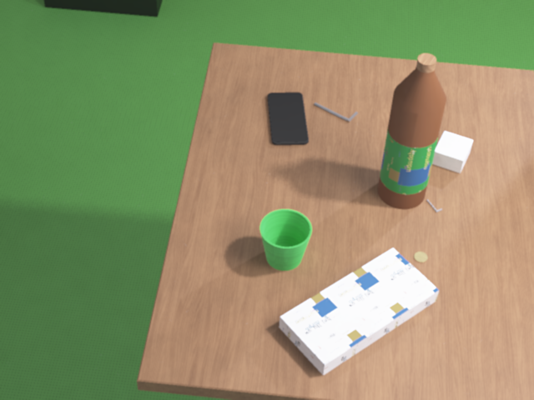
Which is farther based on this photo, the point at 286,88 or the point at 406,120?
the point at 286,88

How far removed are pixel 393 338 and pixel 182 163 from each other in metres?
1.66

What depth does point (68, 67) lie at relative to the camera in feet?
11.16

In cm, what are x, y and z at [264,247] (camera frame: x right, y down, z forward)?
(-0.3, 7.9, 159.7)

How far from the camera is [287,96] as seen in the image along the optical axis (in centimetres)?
191.7

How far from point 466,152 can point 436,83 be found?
0.27 metres

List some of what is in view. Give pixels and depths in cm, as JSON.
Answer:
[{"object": "box", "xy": [358, 310], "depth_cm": 153.3}, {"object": "block", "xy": [452, 152], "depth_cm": 178.2}]

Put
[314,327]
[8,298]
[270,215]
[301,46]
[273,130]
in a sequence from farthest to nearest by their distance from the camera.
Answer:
1. [301,46]
2. [8,298]
3. [273,130]
4. [270,215]
5. [314,327]

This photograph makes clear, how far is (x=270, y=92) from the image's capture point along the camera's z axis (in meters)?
1.92

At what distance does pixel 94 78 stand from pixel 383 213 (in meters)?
1.89

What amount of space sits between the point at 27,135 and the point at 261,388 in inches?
76.09

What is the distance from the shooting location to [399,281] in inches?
62.04

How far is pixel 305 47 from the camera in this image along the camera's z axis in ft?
11.55

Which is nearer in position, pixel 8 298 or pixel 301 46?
pixel 8 298

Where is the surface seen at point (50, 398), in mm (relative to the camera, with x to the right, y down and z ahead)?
(-565, 519, 2489)

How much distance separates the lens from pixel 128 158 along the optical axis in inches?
121.94

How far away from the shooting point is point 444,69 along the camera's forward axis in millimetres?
2002

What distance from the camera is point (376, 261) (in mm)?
1603
